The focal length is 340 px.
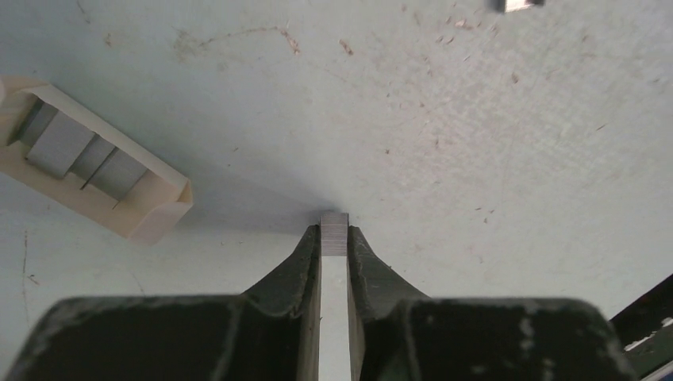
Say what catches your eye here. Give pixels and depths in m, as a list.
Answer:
- cream box [151,210]: 0.119 m
- pale green bench [476,159]: 0.141 m

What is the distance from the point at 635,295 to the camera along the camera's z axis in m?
0.198

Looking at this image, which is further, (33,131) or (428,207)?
(428,207)

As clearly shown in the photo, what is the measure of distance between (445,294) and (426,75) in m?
0.119

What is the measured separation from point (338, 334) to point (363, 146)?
0.389ft

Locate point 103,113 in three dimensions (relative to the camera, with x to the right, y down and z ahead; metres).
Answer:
(-0.083, -0.028, 0.120)

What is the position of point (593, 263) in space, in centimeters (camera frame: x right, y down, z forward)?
(13.6, 3.8, 18.0)

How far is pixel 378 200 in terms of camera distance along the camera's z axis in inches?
5.83

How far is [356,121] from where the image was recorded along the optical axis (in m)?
0.128

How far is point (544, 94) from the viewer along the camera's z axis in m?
0.128

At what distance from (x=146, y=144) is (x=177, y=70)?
0.032m

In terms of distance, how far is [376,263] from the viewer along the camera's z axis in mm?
99

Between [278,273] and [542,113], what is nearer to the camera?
[278,273]

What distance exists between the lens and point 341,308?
18.4 cm

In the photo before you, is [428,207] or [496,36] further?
[428,207]

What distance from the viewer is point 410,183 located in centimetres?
14.5

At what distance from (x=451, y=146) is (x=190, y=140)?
0.332 feet

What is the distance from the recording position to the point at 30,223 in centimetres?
14.1
